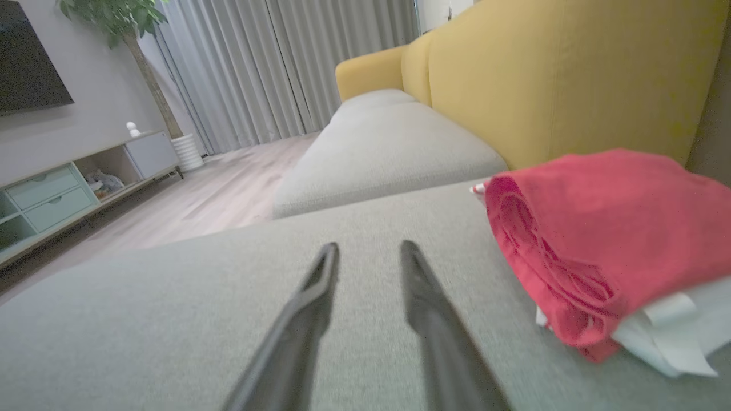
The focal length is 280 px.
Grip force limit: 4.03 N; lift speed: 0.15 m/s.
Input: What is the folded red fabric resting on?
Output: The grey sofa seat
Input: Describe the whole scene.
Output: A gripper with two dark fingers points across a light grey sofa seat with yellow backs and arms. Folded red and white fabric lies on the seat at the right. Beyond it are a pale wood floor, grey curtains, a potted plant and a low cabinet against the wall.
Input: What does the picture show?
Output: A living room seen from a gripper over a grey and yellow sofa with folded red fabric on it.
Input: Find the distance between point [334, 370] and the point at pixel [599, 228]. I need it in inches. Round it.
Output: As the crow flies, point [334, 370] to the point at pixel [599, 228] is 8 inches.
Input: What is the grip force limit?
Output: The grip force limit is 4.03 N.
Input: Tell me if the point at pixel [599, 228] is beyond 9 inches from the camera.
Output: no
